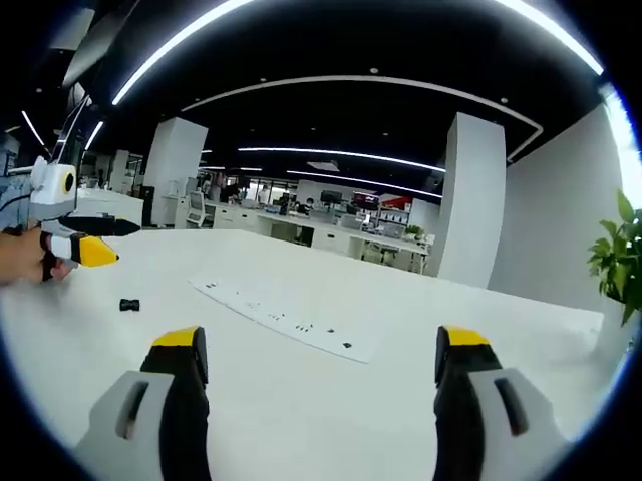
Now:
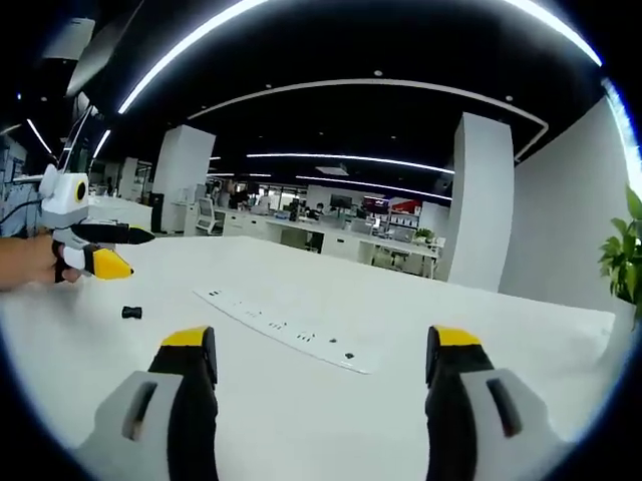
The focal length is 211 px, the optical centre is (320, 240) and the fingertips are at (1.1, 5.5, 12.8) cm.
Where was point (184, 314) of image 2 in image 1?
[181, 306]
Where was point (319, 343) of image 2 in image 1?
[317, 333]
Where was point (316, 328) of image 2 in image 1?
[314, 319]
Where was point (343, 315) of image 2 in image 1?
[338, 306]
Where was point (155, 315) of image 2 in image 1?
[153, 307]
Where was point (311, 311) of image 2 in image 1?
[307, 302]
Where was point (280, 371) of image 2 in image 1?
[280, 360]
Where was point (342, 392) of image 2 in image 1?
[342, 380]
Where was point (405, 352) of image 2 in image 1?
[401, 343]
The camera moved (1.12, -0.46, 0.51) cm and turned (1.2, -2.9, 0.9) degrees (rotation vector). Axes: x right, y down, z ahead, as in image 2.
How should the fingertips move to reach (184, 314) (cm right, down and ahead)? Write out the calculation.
Match in image 1: (181, 306)
Lens distortion: too large to triangulate
Depth by eye ≈ 22.2 cm
Right of the camera ≈ -17.8 cm
Down from the camera ≈ 9.7 cm
From the fingertips = (right, down, depth) − fingertips = (-17.8, 9.7, 22.2) − (1.1, 5.5, 12.8) = (-18.9, 4.2, 9.4) cm
Between the fingers? no
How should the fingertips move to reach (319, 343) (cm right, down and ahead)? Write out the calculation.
Match in image 1: (317, 333)
Lens distortion: small
Corrected for the turn = (317, 333) rotated by (-1.2, 2.9, -0.9) degrees = (329, 338)
Shift in x = 329 − 319 = 10 px
Pixels from centre = 329 − 320 = 9 px
Depth = (focal length × move right − pixels from centre × move ahead) ÷ shift = (211 × 1.12 − 9 × 0.51) ÷ 10 = (236.32 − 4.59) ÷ 10 = 231.73 ÷ 10 = 23.2 cm
Right of the camera ≈ -0.1 cm
Down from the camera ≈ 12.4 cm
From the fingertips = (right, down, depth) − fingertips = (-0.1, 12.4, 23.2) − (1.1, 5.5, 12.8) = (-1.2, 6.9, 10.4) cm
Between the fingers? no
